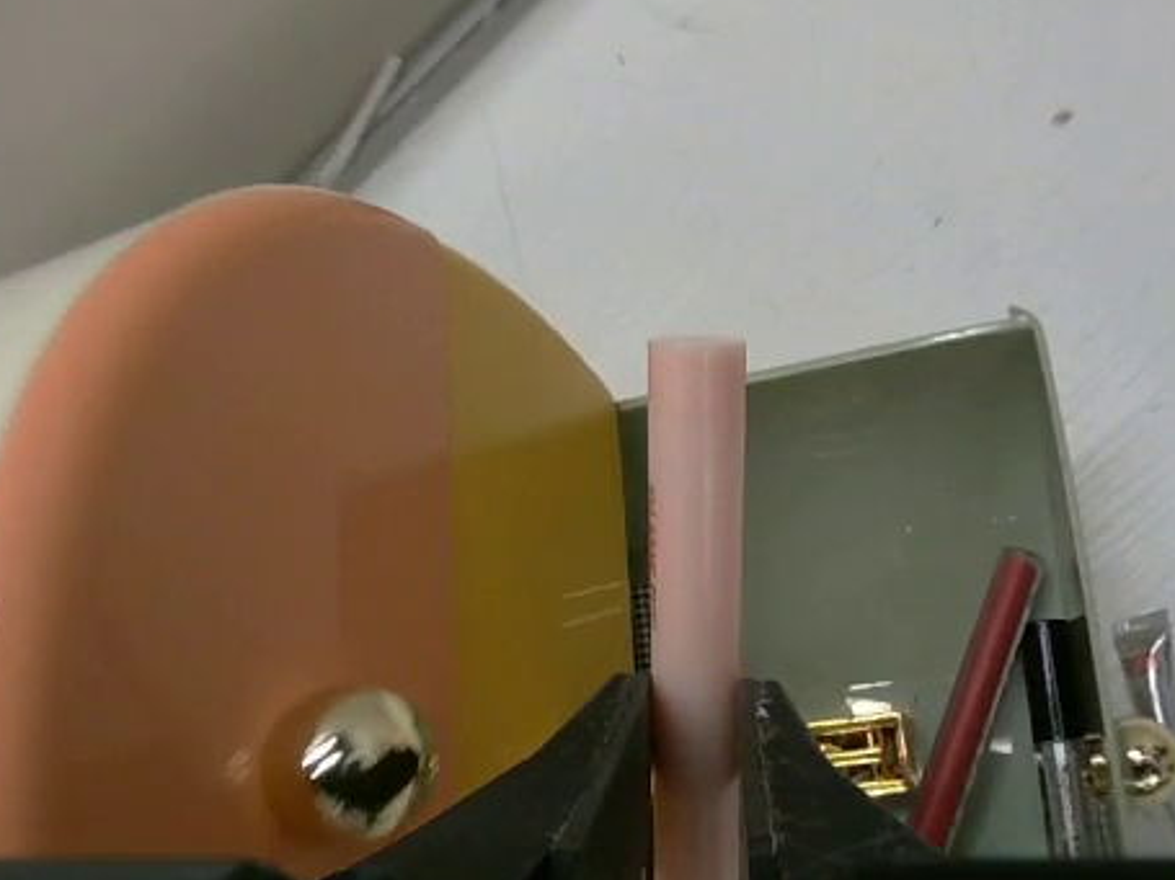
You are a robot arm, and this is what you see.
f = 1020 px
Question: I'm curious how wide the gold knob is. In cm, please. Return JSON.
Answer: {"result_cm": 1.8}

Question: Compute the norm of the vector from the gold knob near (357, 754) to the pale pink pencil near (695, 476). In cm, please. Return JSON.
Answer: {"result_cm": 6.0}

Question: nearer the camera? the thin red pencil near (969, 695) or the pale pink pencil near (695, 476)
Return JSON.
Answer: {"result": "pale pink pencil"}

